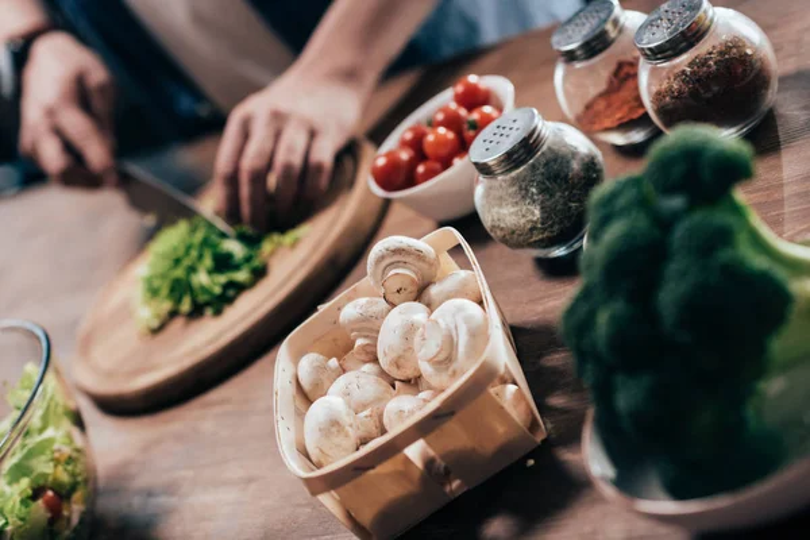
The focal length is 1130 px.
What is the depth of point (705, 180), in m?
0.542
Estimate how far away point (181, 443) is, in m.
0.895
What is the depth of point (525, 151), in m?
0.738
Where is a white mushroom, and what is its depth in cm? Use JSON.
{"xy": [451, 342], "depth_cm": 65.7}
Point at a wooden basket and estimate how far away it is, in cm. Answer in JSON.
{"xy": [417, 444], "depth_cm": 67.8}
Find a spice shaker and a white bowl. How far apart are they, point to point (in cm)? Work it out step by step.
Spice shaker: at (535, 182), depth ≈ 75.5 cm
White bowl: at (455, 177), depth ≈ 86.6 cm
Gap in the image plane ≈ 5.0 cm
Depth gap = 86.6 − 75.5 = 11.1 cm
Distance = √(gap in the image plane² + depth gap²) = √(5.0² + 11.1²) = 12.2 cm
